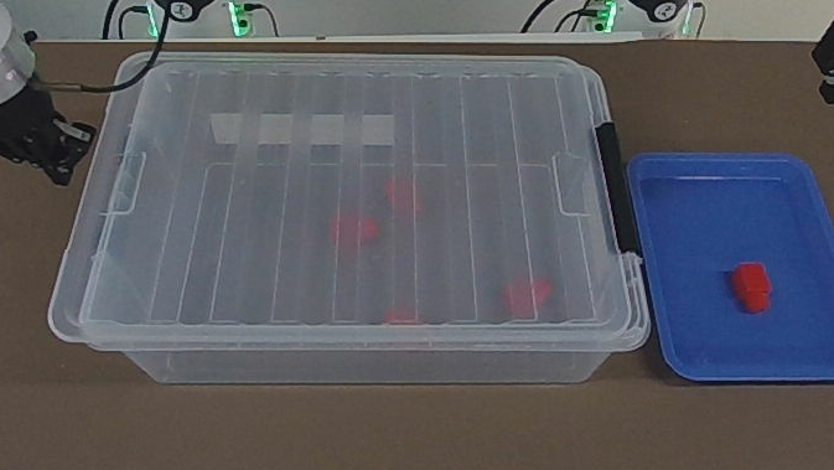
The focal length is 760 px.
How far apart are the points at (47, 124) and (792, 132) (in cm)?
100.8
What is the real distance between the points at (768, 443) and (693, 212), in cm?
31.7
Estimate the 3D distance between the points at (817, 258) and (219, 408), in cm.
78.7
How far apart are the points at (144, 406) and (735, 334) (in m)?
0.722
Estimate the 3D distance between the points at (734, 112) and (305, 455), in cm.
80.2
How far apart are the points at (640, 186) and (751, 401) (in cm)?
31.3
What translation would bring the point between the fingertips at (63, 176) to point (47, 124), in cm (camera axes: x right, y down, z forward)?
3.6, -4.7, -10.8
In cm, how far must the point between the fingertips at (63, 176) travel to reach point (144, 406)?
28.2
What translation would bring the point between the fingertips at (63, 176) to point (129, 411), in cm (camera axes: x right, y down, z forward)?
4.5, 27.1, 6.6
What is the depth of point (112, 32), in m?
1.445
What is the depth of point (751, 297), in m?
0.958
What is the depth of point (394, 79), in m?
0.958
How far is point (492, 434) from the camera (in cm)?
87.8
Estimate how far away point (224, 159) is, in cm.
87.6
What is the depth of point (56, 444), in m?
0.861
